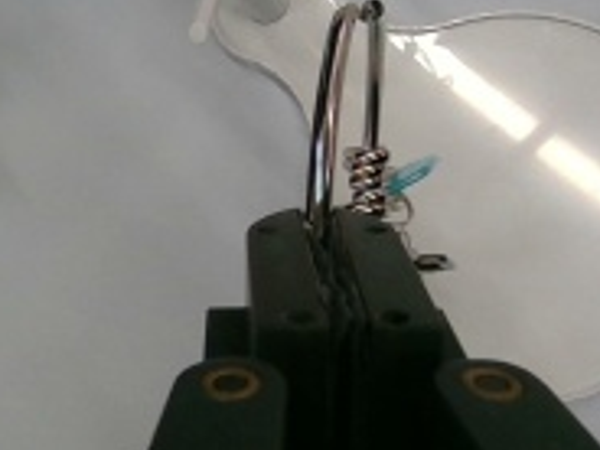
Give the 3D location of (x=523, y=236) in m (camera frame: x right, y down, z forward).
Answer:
(0.094, 0.005, 0.306)

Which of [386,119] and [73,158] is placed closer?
[386,119]

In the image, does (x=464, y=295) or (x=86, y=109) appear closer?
(x=464, y=295)

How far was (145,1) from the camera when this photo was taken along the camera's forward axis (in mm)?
372

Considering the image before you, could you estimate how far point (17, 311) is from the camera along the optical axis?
1.247 feet

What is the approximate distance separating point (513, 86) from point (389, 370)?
0.260 meters

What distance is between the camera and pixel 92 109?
375 millimetres

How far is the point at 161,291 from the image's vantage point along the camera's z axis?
35.9 cm

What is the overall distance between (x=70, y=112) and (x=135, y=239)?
8.1 centimetres

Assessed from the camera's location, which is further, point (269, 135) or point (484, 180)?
point (269, 135)

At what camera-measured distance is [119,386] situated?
0.361 metres

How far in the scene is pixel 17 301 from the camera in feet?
1.248

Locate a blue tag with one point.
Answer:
(409, 177)

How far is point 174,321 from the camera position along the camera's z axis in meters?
0.356

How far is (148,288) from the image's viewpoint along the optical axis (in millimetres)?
360

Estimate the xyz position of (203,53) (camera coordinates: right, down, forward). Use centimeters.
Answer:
(-5.0, -8.8, 36.1)

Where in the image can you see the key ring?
(330, 102)

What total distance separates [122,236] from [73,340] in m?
0.062
